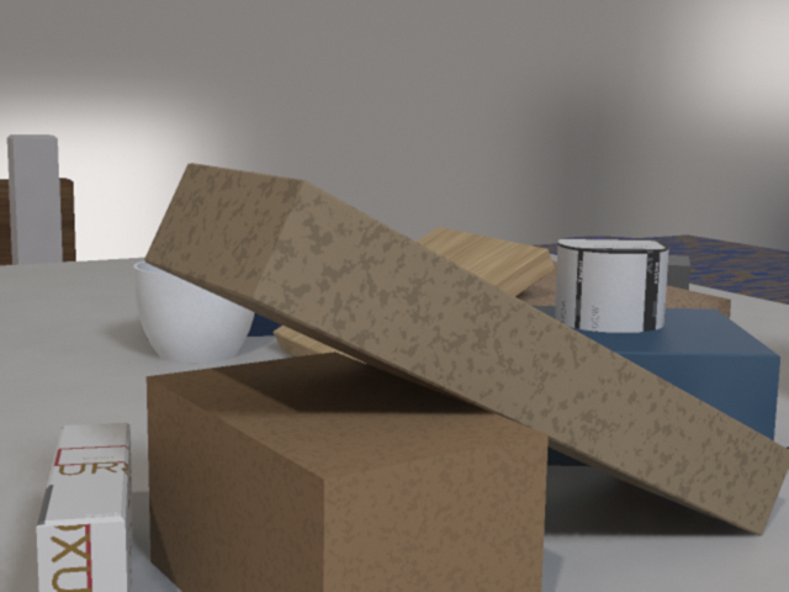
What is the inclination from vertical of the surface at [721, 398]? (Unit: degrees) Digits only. 0
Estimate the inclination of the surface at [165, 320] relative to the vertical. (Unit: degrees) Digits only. 11
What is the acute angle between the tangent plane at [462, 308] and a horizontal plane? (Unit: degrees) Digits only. 90
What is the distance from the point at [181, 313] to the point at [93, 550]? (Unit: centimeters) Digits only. 22.4
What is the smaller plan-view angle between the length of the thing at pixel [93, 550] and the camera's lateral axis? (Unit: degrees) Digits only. 78
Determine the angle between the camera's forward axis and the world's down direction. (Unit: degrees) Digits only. 80
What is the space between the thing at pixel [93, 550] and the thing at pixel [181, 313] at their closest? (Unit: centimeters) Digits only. 16.1
